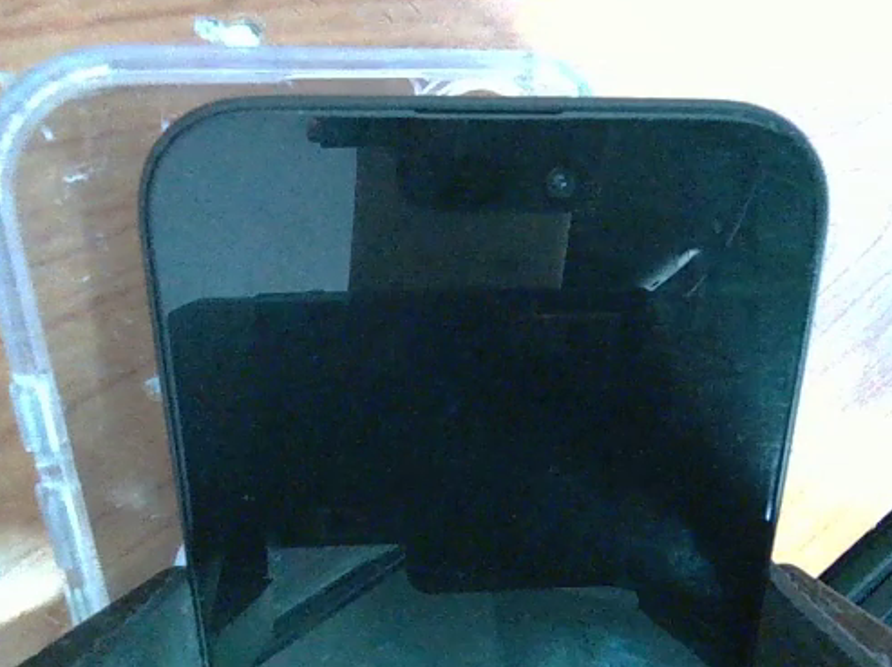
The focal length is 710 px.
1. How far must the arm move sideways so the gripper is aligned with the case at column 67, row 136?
left 4.3 centimetres
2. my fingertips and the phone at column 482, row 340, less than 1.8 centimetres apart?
no
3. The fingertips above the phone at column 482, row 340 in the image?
no
